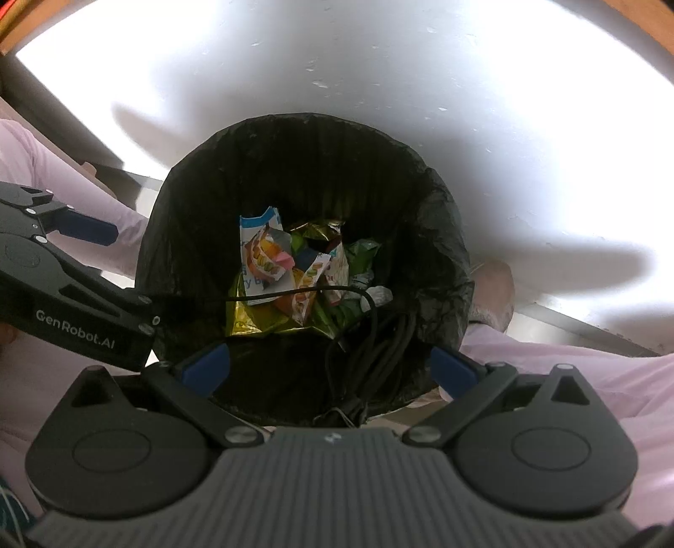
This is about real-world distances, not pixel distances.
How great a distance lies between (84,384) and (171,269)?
22.0cm

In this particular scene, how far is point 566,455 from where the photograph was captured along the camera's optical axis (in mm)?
39

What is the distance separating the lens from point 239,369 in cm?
31.3

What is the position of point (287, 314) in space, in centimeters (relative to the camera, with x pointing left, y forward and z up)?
(5.0, 34.3, -5.2)

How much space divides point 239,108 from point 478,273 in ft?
1.308

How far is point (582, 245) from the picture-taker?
306 mm

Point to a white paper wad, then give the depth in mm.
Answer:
(379, 295), 361 mm

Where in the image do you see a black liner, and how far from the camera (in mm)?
(442, 219), 225 mm

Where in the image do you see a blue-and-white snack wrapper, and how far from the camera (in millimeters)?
[253, 291], 342 millimeters

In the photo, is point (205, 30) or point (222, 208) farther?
point (222, 208)

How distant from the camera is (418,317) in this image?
0.213 m

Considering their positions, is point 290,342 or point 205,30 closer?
point 205,30

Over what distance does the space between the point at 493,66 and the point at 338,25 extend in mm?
116

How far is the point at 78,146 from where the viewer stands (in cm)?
57.3

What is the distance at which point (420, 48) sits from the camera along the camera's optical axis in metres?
0.178

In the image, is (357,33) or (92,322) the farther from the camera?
(357,33)

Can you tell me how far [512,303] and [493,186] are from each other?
258 millimetres

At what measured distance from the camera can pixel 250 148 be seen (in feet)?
1.019

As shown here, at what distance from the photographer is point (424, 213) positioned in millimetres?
239

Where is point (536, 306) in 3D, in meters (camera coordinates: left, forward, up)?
(-0.422, 0.546, -0.082)

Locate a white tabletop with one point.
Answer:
(464, 106)

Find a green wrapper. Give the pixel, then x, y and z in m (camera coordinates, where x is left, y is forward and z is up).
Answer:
[362,253], at (-0.035, 0.371, 0.016)
